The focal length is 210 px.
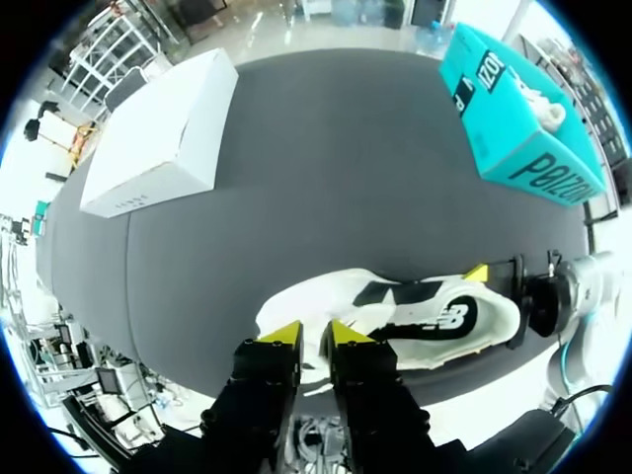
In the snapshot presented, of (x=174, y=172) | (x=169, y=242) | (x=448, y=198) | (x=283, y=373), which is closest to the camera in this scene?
(x=283, y=373)

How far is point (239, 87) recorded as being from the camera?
32.0cm

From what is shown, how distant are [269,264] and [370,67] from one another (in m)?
0.416

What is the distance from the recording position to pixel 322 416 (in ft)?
0.781

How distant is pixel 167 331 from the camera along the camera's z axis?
27.7 cm

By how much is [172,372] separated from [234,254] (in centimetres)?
28.3

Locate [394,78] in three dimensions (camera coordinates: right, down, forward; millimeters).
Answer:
(149, -316, 289)

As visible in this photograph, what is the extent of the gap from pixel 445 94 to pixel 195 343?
25.42 inches

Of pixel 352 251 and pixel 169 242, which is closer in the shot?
pixel 352 251

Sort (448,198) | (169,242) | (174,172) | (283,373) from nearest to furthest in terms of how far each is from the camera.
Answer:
(283,373)
(174,172)
(448,198)
(169,242)

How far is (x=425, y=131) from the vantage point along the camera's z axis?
0.271 meters

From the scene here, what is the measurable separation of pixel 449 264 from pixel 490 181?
0.172 m

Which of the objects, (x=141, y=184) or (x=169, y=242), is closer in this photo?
(x=141, y=184)

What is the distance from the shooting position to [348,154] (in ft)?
0.912

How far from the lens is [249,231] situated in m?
0.279

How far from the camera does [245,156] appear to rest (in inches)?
11.59

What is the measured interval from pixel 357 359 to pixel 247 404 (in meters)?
0.048

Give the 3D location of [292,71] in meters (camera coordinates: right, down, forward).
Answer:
(-0.048, -0.342, 0.312)

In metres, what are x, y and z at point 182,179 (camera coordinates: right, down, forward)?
(-0.192, -0.090, 0.243)

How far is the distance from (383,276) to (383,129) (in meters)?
0.219

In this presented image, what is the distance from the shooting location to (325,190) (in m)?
0.275

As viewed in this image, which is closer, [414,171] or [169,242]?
[414,171]

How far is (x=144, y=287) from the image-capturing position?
11.45 inches
